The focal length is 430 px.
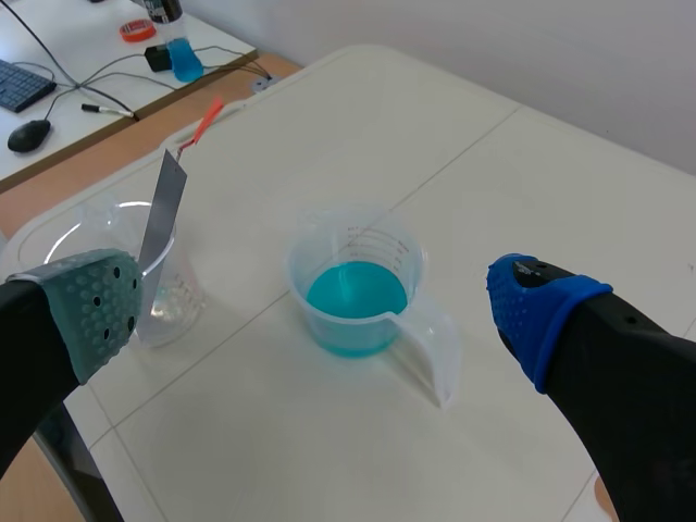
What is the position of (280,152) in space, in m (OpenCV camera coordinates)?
(-0.086, -0.122, 0.491)

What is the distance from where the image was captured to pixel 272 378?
1.096 ft

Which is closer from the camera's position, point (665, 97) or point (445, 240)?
point (445, 240)

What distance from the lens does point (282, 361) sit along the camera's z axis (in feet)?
1.122

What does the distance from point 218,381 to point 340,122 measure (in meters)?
0.334

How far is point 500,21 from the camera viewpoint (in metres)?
0.609

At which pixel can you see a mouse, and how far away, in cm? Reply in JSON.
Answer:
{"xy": [33, 133], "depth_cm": 87.2}

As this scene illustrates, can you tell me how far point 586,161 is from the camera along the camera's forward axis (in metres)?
0.453

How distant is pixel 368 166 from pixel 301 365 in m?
0.236

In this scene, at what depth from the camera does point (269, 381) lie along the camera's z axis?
0.333 meters

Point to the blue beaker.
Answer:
(353, 287)

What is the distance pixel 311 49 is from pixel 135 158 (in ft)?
1.468

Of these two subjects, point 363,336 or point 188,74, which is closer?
point 363,336

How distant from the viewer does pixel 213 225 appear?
1.417 ft

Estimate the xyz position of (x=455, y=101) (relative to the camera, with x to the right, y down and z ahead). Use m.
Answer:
(0.126, -0.196, 0.529)

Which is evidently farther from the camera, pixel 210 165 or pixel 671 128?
pixel 671 128

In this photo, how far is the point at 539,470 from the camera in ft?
0.929

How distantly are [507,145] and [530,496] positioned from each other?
0.352 metres

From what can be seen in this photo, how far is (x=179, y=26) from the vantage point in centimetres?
91.7
